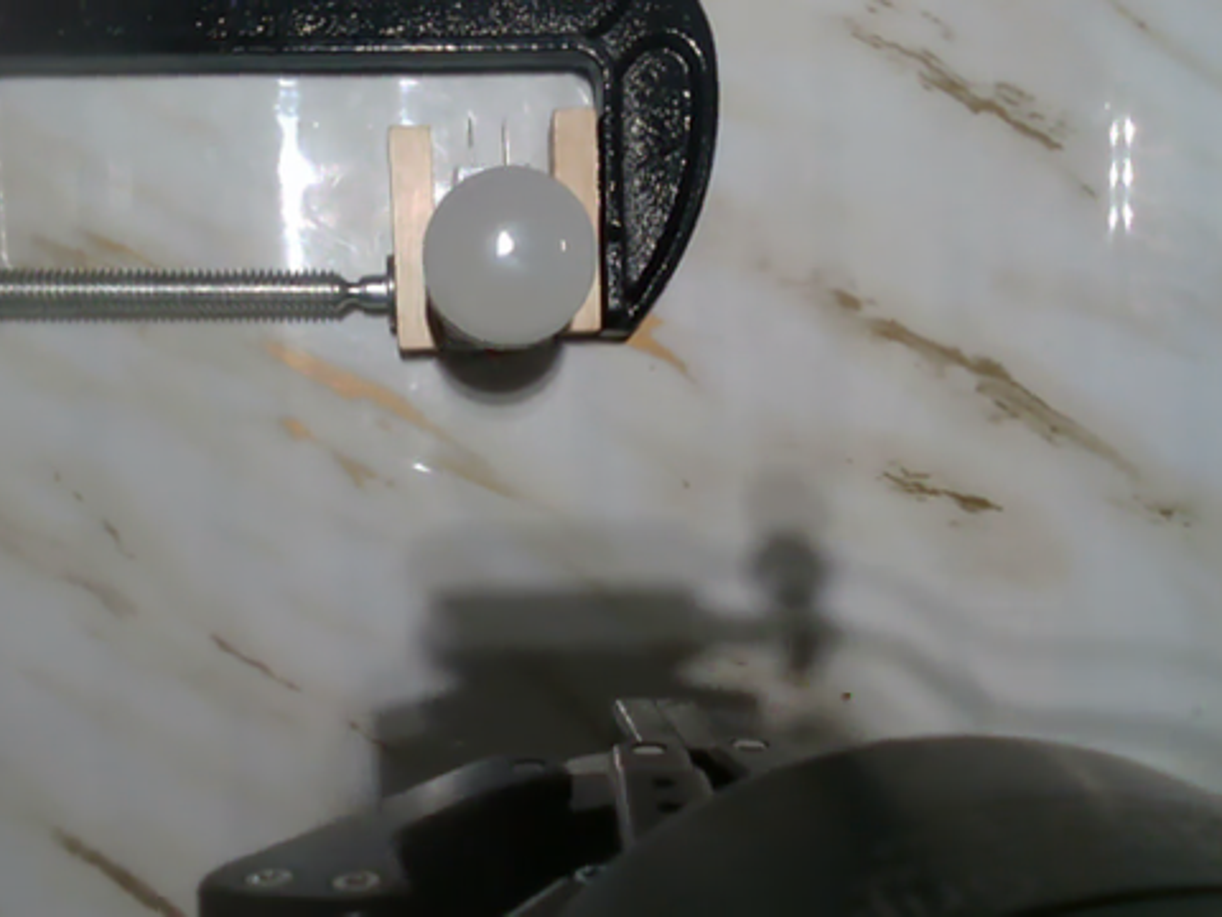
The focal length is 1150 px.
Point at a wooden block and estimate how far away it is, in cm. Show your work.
Pixel: (411, 138)
Edge pixels: (410, 128), (417, 352)
Size in pixels = √((417 - 410)² + (352 - 128)²) = 224 px
Actual size ≈ 7.6 cm
Depth = focal length · actual size / size in pixels = 1150 · 7.6 / 224 = 39.0 cm
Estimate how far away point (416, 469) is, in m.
0.421
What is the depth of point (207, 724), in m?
0.425
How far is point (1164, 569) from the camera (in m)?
0.433
